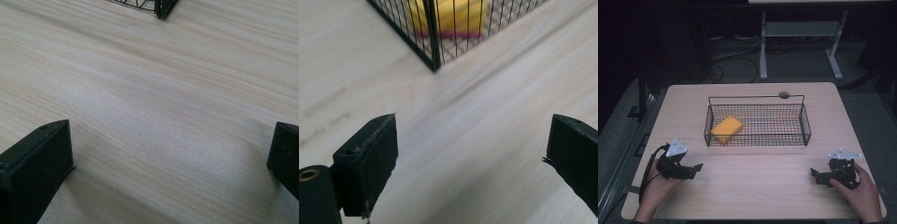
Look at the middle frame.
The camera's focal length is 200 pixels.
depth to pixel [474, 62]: 188mm
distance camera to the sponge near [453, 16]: 178mm
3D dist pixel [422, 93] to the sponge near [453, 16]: 73mm
